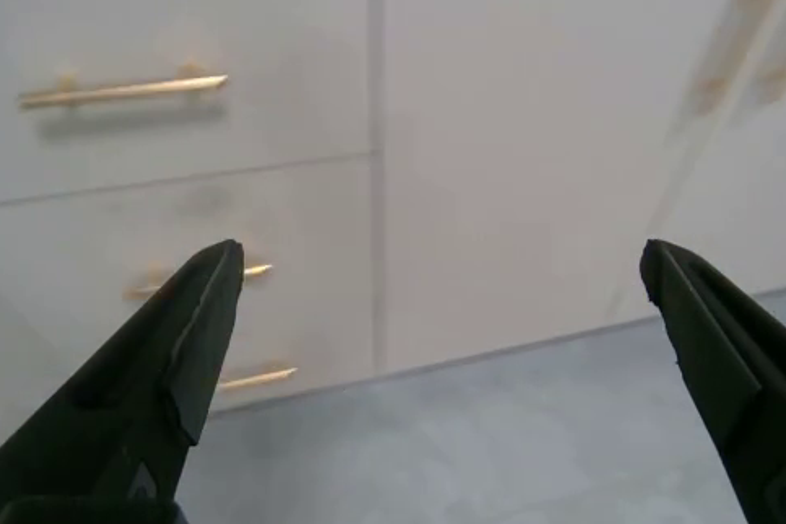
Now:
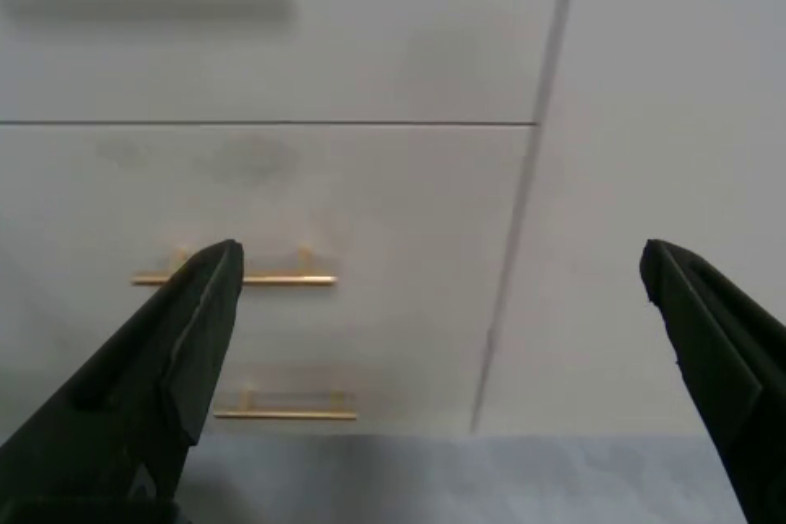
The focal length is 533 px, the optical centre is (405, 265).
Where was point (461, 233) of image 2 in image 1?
[342, 227]
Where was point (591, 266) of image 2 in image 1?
[427, 234]
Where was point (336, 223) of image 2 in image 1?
[260, 234]
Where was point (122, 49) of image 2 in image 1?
[120, 146]
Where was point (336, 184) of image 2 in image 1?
[258, 208]
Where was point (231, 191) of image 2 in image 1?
[188, 223]
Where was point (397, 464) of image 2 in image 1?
[327, 415]
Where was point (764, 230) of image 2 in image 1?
[520, 196]
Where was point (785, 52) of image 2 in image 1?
[494, 102]
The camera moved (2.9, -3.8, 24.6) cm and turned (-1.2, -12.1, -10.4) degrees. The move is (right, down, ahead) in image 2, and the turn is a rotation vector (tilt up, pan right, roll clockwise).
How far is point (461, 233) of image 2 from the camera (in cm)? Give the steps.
Same point in image 1: (342, 227)
Lens distortion: small
With the camera's turn undone = (342, 227) rotated by (1.2, 12.1, 10.4) degrees = (463, 215)
Shift in y = 215 - 233 = -18 px
Pixels from centre = 215 - 265 = -50 px
Depth = (focal length * move down - pixels from centre * move ahead) / shift = (533 * (-3.8) - (-50) * 24.6) / (-18) = (-2025.4 - (-1230)) / (-18) = -795.4 / (-18) = 44.2 cm
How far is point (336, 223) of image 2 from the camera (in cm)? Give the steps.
Same point in image 1: (260, 234)
Lens distortion: small
With the camera's turn undone = (260, 234) rotated by (1.2, 12.1, 10.4) degrees = (384, 209)
Shift in x = 384 - 336 = 48 px
Pixels from centre = 384 - 405 = -21 px
Depth = (focal length * move right - pixels from centre * move ahead) / shift = (533 * 2.9 - (-21) * 24.6) / 48 = (1545.7 - (-516.6)) / 48 = 2062.3 / 48 = 43.0 cm
